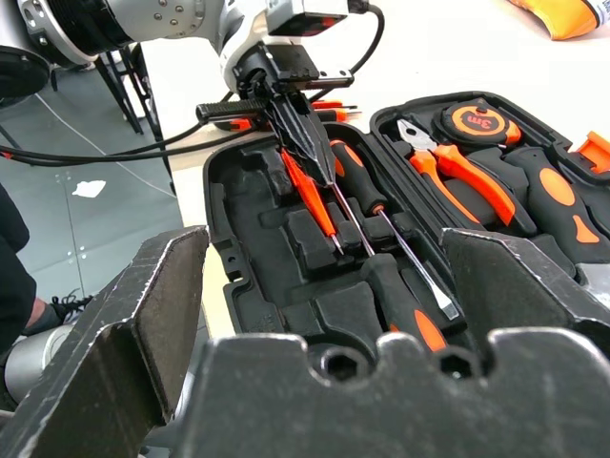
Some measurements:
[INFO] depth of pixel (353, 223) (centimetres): 26.3
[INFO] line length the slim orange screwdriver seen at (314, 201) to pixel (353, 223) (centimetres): 3.2
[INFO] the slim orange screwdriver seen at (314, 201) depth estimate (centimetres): 27.2
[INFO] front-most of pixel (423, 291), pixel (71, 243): pixel (423, 291)
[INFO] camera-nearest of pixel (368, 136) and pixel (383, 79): pixel (368, 136)
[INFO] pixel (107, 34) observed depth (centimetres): 26.8
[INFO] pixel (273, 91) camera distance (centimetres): 26.2
